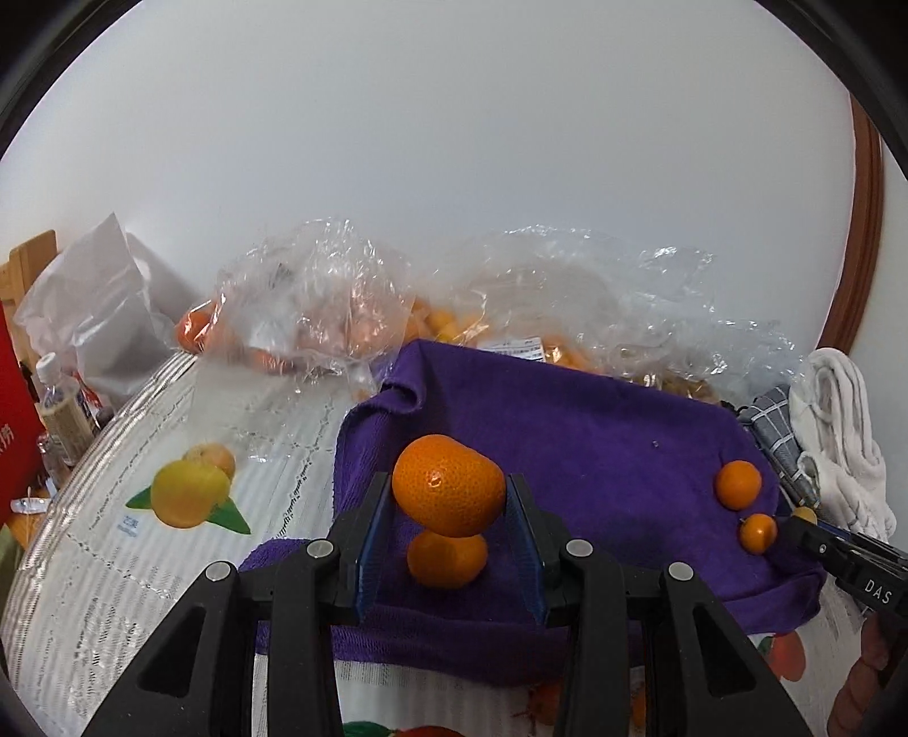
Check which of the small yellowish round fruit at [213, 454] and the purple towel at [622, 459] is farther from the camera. The purple towel.
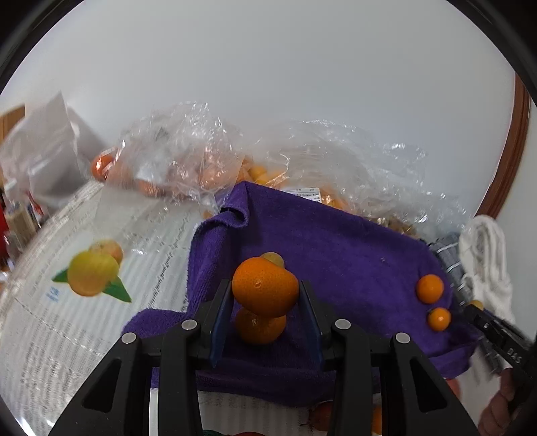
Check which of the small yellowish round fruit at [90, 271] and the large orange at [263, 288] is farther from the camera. The small yellowish round fruit.
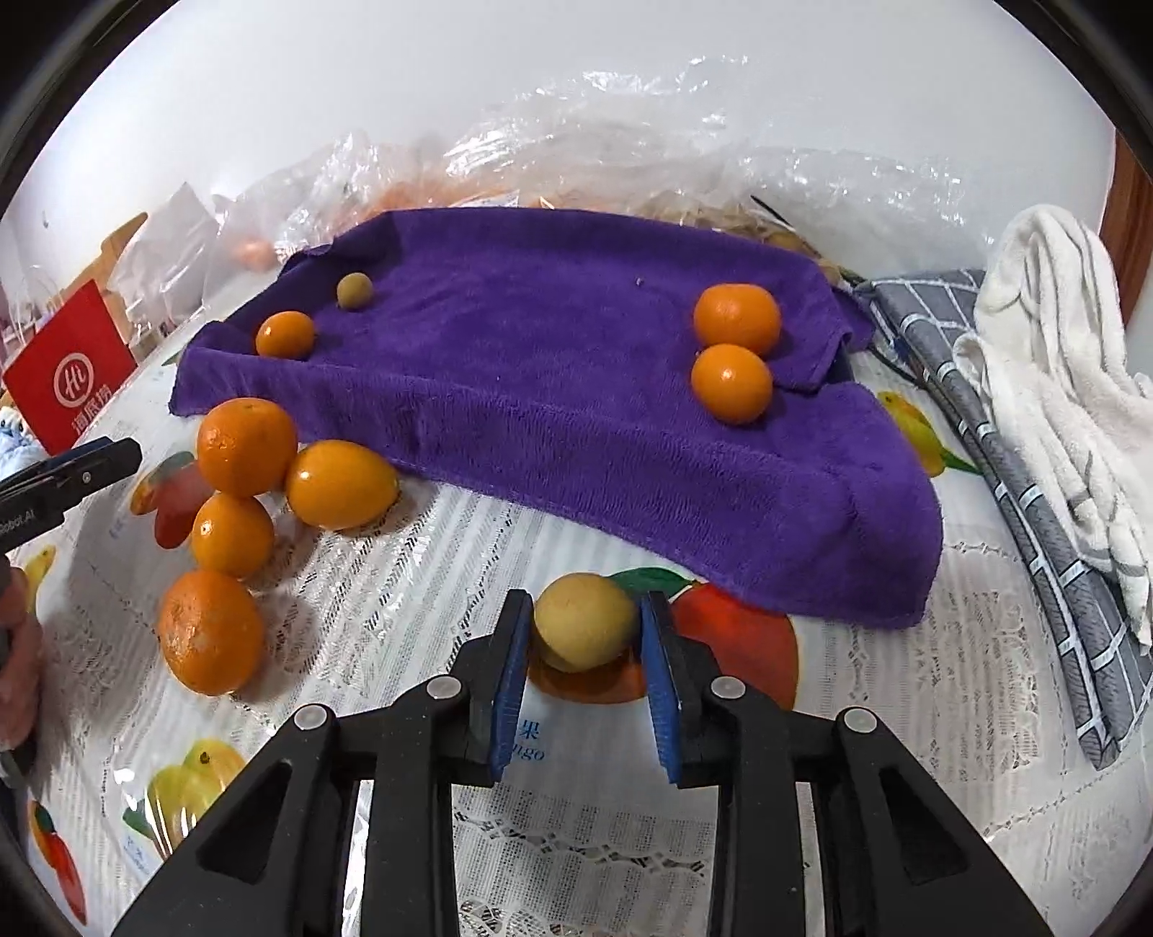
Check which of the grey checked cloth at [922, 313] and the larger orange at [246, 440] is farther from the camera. The grey checked cloth.
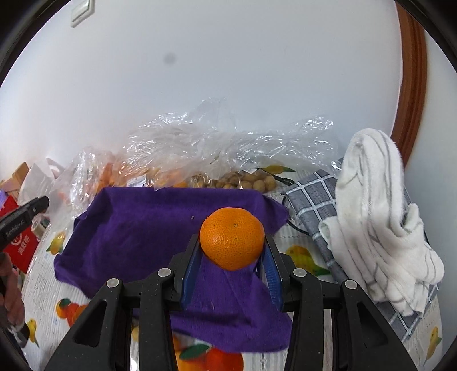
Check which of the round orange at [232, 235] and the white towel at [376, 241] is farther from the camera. The white towel.
